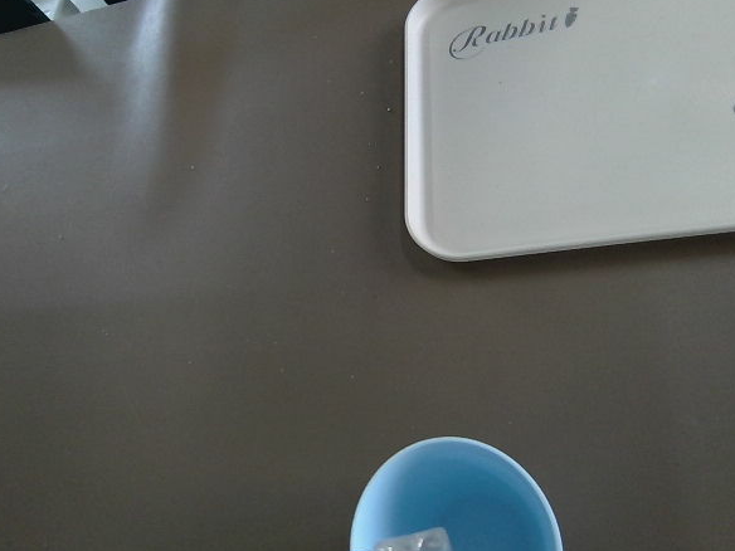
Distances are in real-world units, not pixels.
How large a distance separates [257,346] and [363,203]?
0.374ft

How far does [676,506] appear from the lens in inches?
10.30

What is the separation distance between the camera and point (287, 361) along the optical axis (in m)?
0.351

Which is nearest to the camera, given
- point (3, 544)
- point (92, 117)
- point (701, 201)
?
point (701, 201)

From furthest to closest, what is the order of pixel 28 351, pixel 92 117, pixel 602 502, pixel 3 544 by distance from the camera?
pixel 92 117 → pixel 28 351 → pixel 3 544 → pixel 602 502

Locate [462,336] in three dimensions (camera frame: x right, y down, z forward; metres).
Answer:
(0.053, 0.034, 0.323)

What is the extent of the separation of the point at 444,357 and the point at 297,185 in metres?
0.163

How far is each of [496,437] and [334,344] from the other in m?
0.107

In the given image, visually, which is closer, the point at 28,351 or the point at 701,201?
the point at 701,201

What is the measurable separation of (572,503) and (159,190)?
0.349 metres

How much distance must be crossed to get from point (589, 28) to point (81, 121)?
414 mm

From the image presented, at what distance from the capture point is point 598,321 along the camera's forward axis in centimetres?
30.4

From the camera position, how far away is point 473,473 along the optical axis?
0.821 feet

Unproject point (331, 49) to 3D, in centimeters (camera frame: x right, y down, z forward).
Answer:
(-2.7, -17.3, 44.5)

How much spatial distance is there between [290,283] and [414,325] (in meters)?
0.088

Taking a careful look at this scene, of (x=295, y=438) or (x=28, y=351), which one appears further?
(x=28, y=351)

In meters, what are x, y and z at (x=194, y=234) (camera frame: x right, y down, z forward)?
(-0.123, -0.029, 0.413)

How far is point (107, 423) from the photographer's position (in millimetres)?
372

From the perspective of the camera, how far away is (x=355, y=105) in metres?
0.415

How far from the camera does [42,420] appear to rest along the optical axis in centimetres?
38.9

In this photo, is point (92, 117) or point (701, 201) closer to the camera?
point (701, 201)

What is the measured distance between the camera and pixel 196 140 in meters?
0.450

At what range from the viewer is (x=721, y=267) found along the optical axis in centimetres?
29.6
